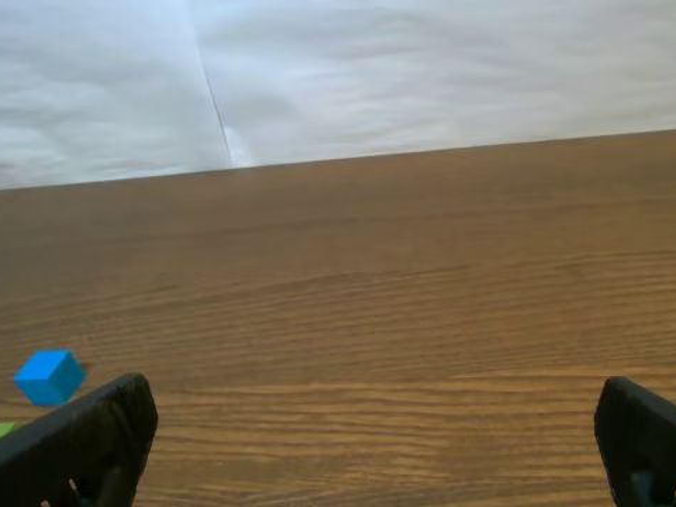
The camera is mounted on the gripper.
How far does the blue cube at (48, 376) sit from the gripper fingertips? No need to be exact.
It's 31 centimeters.
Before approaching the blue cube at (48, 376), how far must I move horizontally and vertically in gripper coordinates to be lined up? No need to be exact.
Move 22 centimeters to the left and 15 centimeters down.
